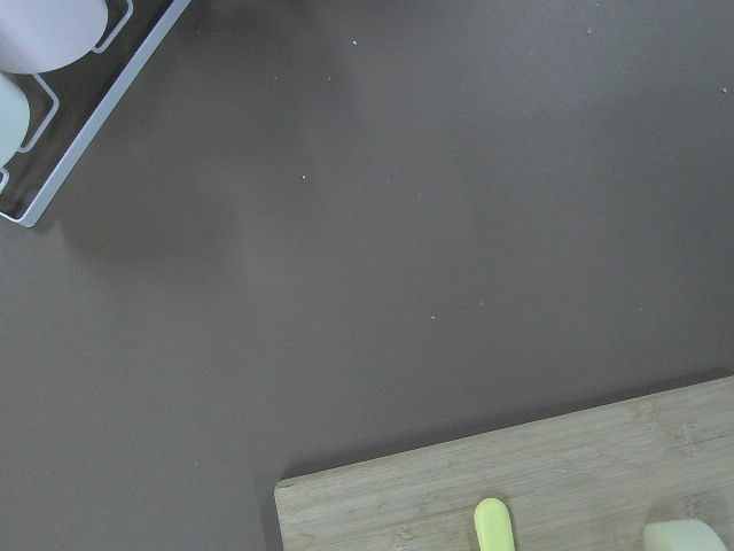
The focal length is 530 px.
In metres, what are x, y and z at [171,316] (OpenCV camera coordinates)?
(-0.131, 0.025, 0.356)

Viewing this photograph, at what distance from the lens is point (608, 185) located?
0.389 meters

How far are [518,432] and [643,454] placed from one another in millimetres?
83

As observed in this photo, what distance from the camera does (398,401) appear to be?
0.354 meters

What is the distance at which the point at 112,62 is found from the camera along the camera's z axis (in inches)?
14.78

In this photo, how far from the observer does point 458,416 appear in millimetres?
355

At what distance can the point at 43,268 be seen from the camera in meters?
0.356

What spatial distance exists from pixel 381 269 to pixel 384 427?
0.106 metres

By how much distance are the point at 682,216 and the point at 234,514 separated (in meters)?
0.373

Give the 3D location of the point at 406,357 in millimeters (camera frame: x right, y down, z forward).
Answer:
(26, 53, 360)

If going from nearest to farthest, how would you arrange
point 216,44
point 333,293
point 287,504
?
point 287,504 < point 333,293 < point 216,44

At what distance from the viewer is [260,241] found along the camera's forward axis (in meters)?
0.368

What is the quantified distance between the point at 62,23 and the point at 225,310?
0.610ft

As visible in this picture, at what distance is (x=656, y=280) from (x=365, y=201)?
8.45 inches

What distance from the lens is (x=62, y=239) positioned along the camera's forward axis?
360 mm

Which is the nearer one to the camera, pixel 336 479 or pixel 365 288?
pixel 336 479

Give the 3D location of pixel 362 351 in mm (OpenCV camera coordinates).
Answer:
(-3, 49, 359)

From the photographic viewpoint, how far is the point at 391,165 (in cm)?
38.2

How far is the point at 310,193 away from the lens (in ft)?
1.232

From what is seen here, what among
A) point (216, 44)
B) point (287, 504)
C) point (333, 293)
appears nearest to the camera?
point (287, 504)

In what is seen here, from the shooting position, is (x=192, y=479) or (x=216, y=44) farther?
(x=216, y=44)

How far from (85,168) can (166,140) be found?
0.191 feet

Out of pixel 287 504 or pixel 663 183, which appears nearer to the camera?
pixel 287 504
